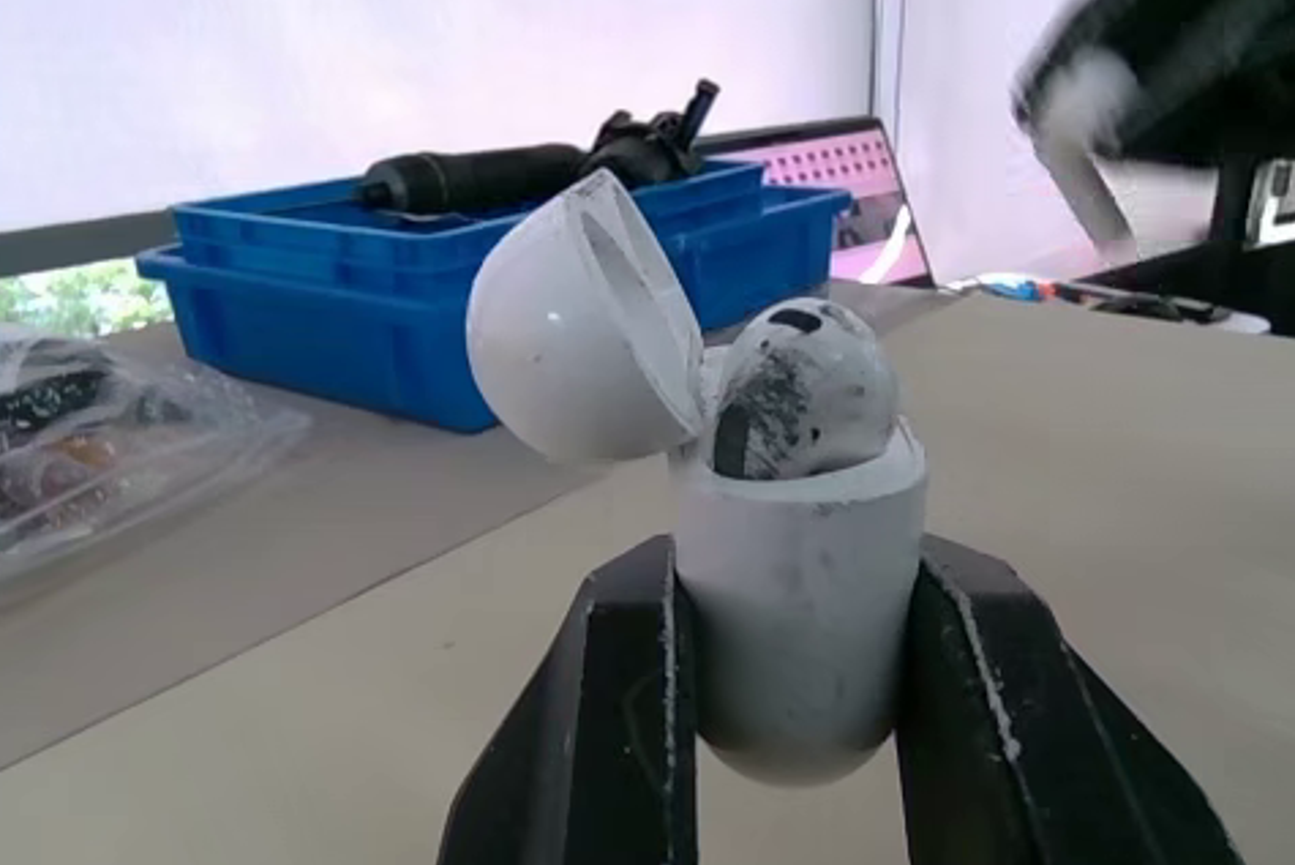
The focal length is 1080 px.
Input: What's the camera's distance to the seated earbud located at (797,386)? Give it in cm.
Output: ~7.8 centimetres
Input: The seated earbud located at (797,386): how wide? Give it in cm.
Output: ~1.3 centimetres
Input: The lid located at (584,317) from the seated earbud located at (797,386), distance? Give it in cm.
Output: ~1.6 centimetres
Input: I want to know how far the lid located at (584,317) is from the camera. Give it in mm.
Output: ~73 millimetres
